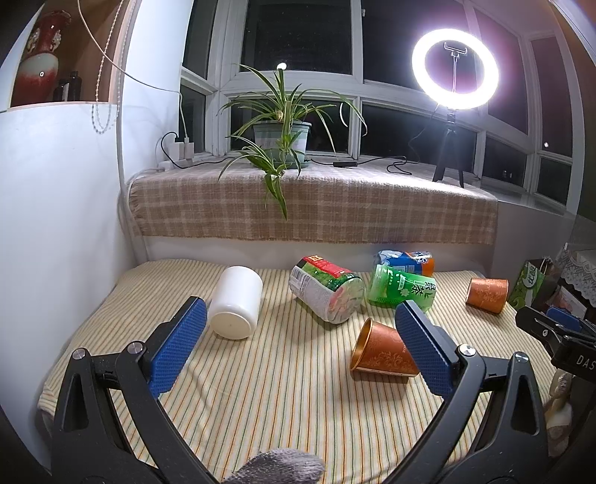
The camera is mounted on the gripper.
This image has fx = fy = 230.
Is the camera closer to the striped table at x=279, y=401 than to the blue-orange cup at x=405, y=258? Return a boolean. True
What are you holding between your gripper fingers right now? I'm not holding anything between my gripper fingers.
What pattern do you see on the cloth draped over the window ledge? The cloth on the window ledge has a plaid pattern.
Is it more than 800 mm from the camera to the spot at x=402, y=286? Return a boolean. False
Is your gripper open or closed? My gripper is open, with its two blue-padded fingers spread wide apart.
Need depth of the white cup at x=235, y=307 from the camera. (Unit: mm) 283 mm.
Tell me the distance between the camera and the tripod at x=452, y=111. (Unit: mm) 459 mm.
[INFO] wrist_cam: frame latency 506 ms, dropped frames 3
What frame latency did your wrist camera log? 506 ms
